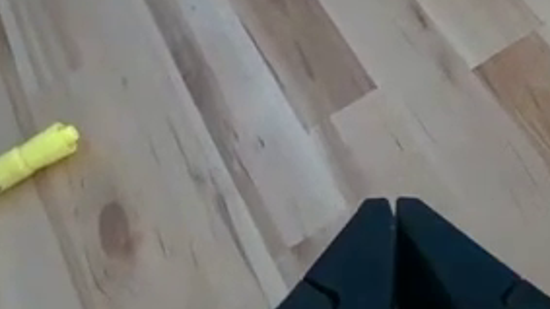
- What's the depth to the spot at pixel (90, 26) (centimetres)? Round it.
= 39
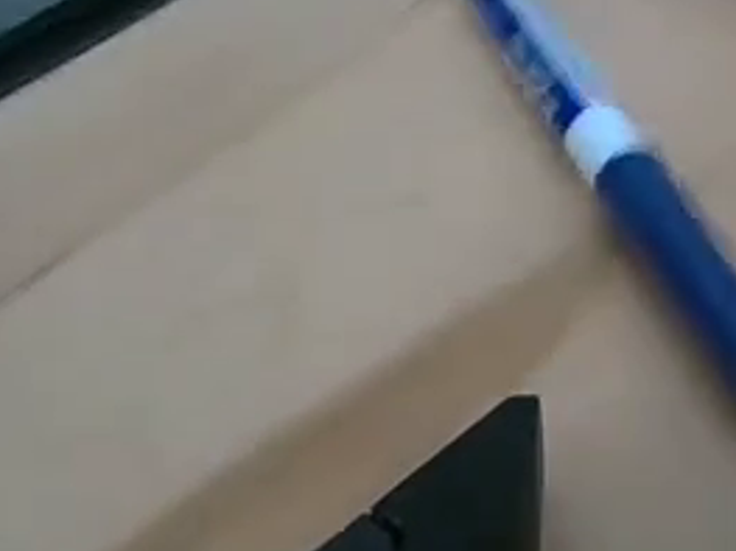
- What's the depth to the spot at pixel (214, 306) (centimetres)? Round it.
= 15
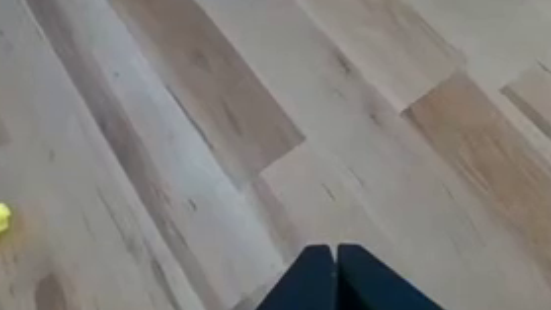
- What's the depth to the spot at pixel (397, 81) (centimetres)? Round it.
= 33
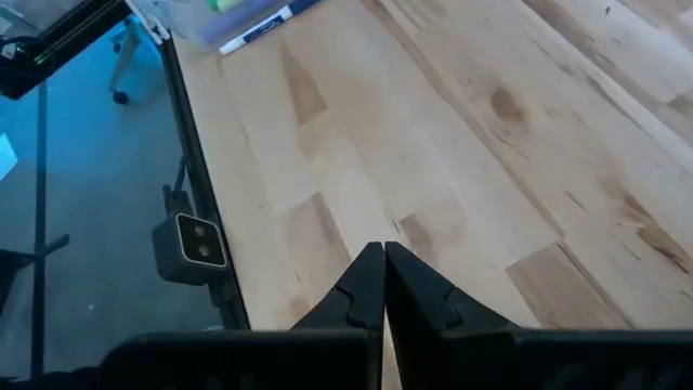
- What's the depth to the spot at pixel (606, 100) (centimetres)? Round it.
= 24
